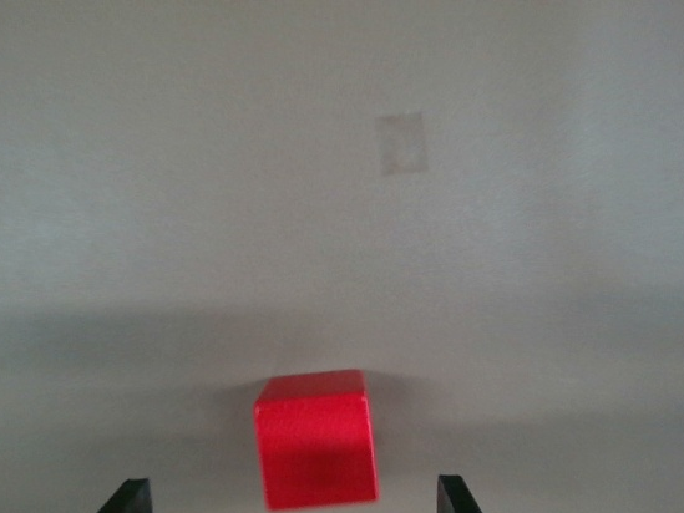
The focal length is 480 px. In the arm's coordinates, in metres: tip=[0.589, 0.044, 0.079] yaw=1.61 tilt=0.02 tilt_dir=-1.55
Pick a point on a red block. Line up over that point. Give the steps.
Red block: pixel (312, 416)
Spot straight below the gripper: (305, 441)
Offset right in the picture ≈ 0.003 m
Offset up in the picture ≈ 0.011 m
Picture right, in the arm's axes = (cos(yaw), sin(yaw)) = (cos(1.61), sin(1.61)) = (-0.039, 0.999)
Picture up, in the arm's axes = (-sin(yaw), cos(yaw)) = (-0.999, -0.039)
Move = offset right × picture right + offset up × picture up = 0.003 × (-0.039, 0.999) + 0.011 × (-0.999, -0.039) = (-0.011, 0.003) m
Target = tip + move = (0.589, 0.044) + (-0.011, 0.003) = (0.578, 0.047) m
Distance to move = √((-0.011)² + 0.003²) = 0.011 m
Already lined up (within 0.02 m)? 0.011 < 0.02, so yes
